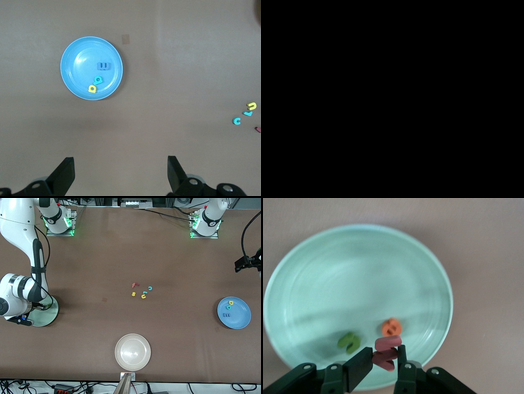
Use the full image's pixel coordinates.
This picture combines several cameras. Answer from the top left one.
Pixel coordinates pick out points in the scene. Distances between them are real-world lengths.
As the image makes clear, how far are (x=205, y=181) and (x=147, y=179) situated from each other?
0.697 feet

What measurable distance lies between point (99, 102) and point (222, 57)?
0.425m

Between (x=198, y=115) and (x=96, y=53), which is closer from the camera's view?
(x=96, y=53)

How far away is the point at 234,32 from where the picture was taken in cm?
49.0

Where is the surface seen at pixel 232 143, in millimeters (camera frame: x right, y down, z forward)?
(356, 153, 555)

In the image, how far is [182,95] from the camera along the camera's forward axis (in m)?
0.529

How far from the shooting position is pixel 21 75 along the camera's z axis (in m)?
0.528

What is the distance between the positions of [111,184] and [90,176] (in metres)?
0.086

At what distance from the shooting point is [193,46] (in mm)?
500

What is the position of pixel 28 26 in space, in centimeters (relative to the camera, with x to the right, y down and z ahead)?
(-32.9, -23.3, 50.1)

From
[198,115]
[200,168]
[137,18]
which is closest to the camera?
[137,18]

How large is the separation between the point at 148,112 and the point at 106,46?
257mm

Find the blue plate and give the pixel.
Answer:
(79, 77)

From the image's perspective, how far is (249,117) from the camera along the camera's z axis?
0.537 meters

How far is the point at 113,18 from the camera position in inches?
19.32

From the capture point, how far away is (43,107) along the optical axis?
0.547m

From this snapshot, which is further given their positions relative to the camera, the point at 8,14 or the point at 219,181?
the point at 219,181

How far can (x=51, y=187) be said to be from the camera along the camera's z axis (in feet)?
0.361
